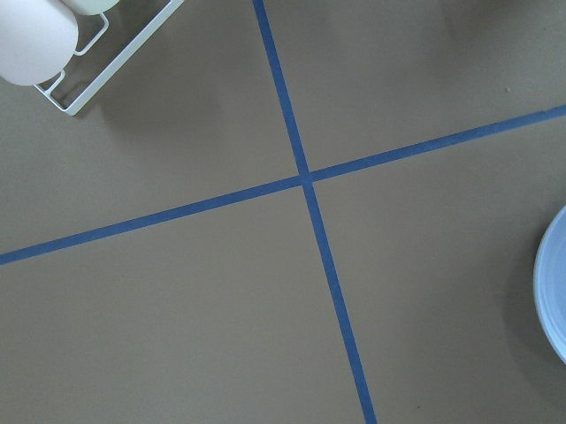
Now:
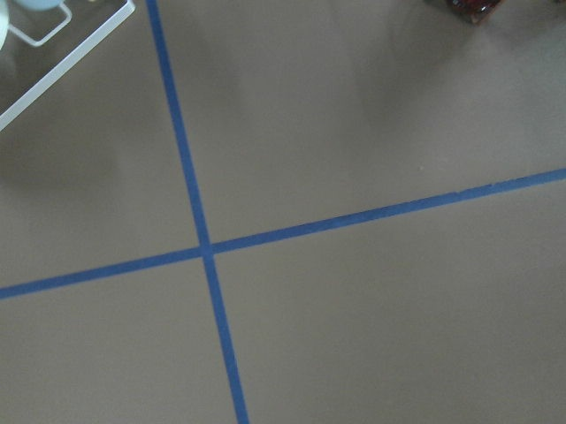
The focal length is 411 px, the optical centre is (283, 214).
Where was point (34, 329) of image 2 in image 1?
[152, 255]
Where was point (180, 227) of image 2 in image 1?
[281, 157]
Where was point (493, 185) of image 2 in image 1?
out of view
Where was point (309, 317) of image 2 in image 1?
[407, 235]
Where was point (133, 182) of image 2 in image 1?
[235, 117]
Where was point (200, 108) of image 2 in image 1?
[293, 45]
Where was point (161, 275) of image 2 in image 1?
[265, 201]
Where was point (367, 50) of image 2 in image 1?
out of view
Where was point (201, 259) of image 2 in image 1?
[301, 187]
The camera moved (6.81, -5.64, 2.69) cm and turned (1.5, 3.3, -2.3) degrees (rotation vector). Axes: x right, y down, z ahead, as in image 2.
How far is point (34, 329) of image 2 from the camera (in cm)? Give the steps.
Same point in image 1: (152, 255)
Lens distortion: small
With the camera's turn undone = (152, 255) rotated by (-1.5, -3.3, 2.3) degrees = (123, 261)
Disparity in x = 123 - 34 = 89 px
Pixels from centre = 123 - 283 = -160 px
Depth = (focal length * move right - pixels from centre * move ahead) / disparity = (411 * 6.81 - (-160) * 2.69) / 89 = (2798.91 - (-430.4)) / 89 = 3229.31 / 89 = 36.3 cm
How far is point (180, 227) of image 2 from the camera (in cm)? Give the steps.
Same point in image 1: (281, 157)
Lens distortion: small
With the camera's turn undone = (281, 157) rotated by (-1.5, -3.3, 2.3) degrees = (259, 167)
Disparity in x = 259 - 180 = 79 px
Pixels from centre = 259 - 283 = -24 px
Depth = (focal length * move right - pixels from centre * move ahead) / disparity = (411 * 6.81 - (-24) * 2.69) / 79 = (2798.91 - (-64.56)) / 79 = 2863.47 / 79 = 36.2 cm
